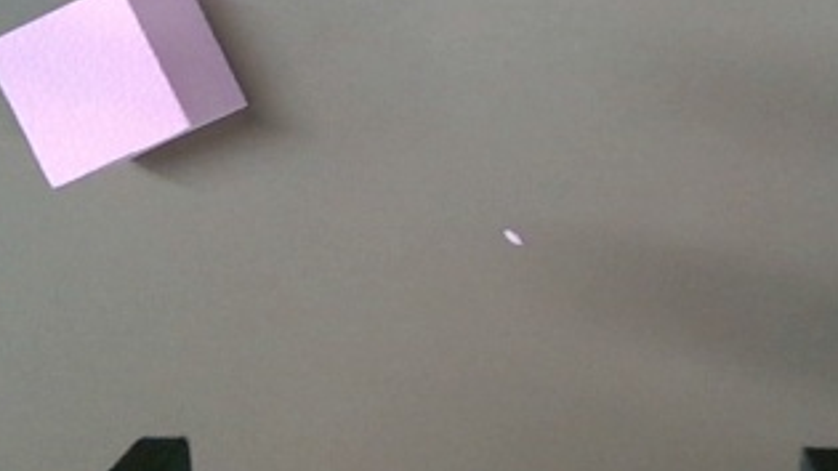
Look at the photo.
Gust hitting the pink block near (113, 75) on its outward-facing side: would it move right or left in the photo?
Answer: right
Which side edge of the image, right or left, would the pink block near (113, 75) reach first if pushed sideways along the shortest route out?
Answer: left
